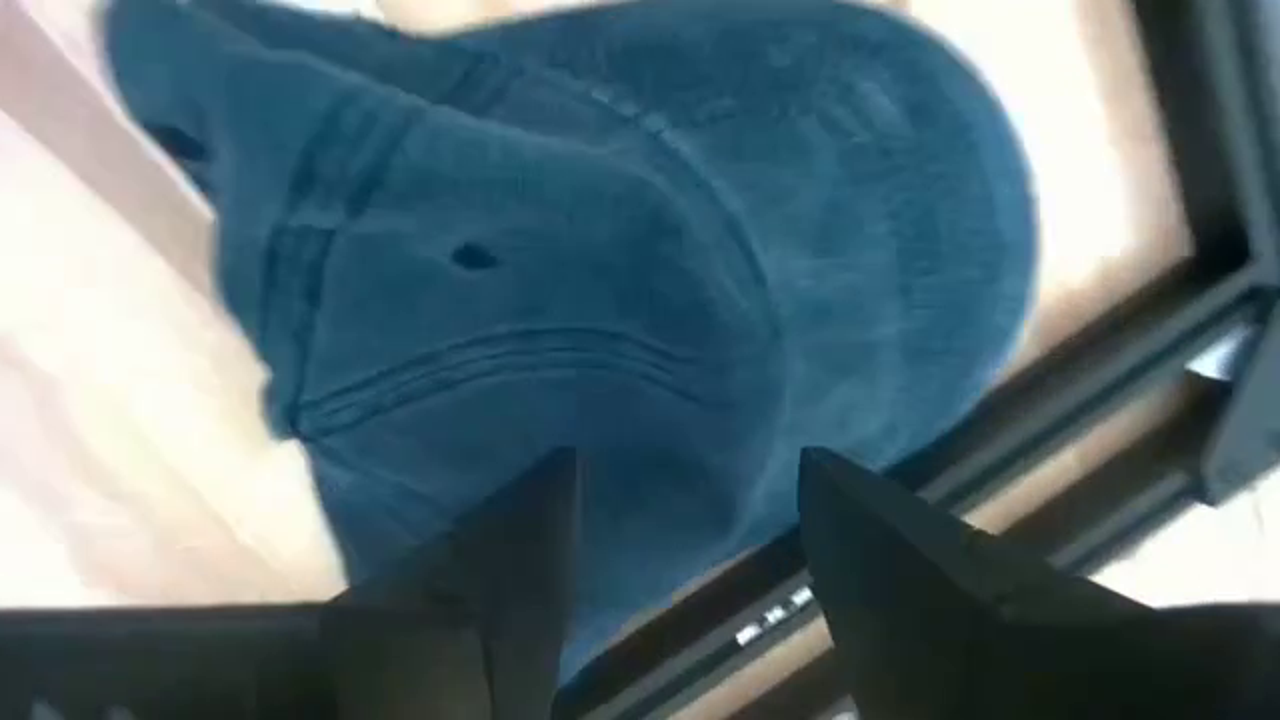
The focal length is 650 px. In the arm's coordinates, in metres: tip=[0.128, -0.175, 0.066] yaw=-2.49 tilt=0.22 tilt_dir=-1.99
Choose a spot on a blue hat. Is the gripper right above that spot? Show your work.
Blue hat: at (599, 261)
Where the gripper would land: (645, 397)
Gap right in the picture ≈ -0.011 m
Gap up in the picture ≈ 0.032 m
Picture right, in the arm's axes = (cos(yaw), sin(yaw)) = (cos(-2.49), sin(-2.49)) = (-0.795, -0.606)
Picture up, in the arm's axes = (-sin(yaw), cos(yaw)) = (0.606, -0.795)
Move = gap right × picture right + gap up × picture up = -0.011 × (-0.795, -0.606) + 0.032 × (0.606, -0.795) = (0.028, -0.019) m
Target = tip + move = (0.128, -0.175) + (0.028, -0.019) = (0.156, -0.194) m
Length of the move = √(0.028² + (-0.019)²) = 0.034 m
Lined up (within 0.02 m)? 0.034 ≥ 0.02, so no
